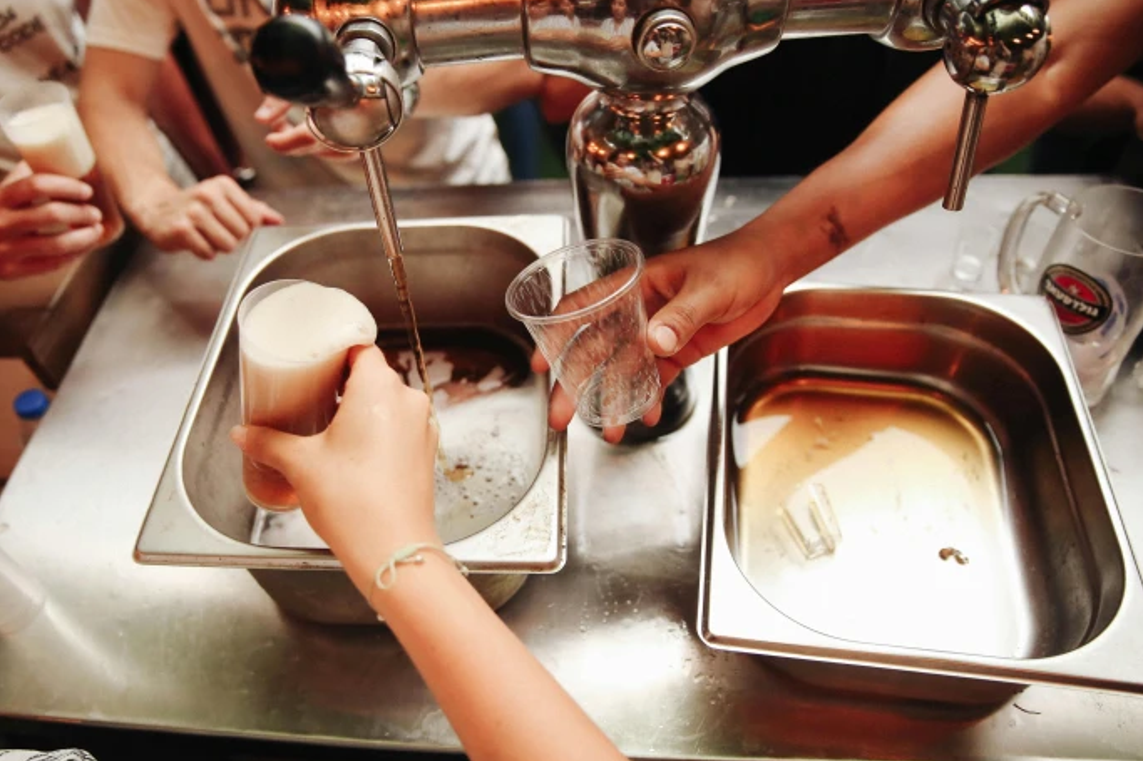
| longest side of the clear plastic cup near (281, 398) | 5 inches |
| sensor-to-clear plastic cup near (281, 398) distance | 22 inches |
